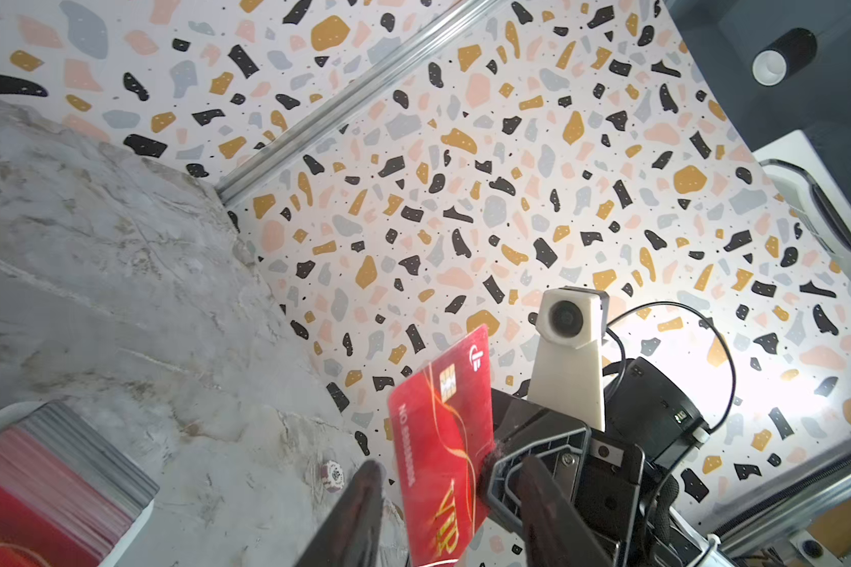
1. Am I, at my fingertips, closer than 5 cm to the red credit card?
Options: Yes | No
Yes
